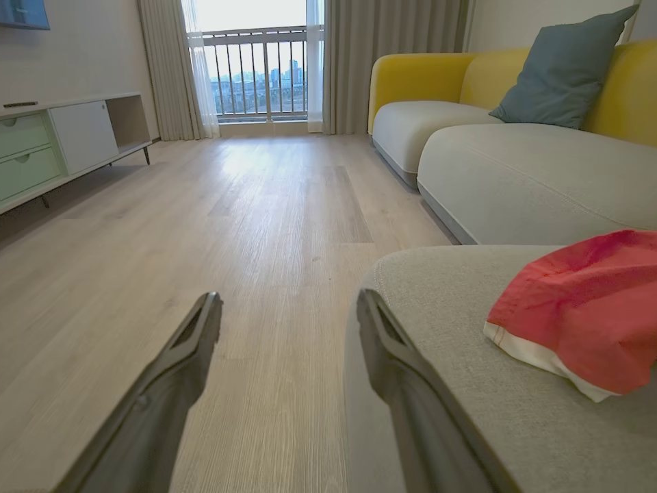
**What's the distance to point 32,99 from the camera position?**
About 163.4cm

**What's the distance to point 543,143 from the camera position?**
About 108.1cm

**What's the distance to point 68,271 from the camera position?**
About 107.6cm

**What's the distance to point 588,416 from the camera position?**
About 23.7cm

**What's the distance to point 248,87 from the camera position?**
About 335.2cm

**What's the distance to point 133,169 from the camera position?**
About 230.9cm

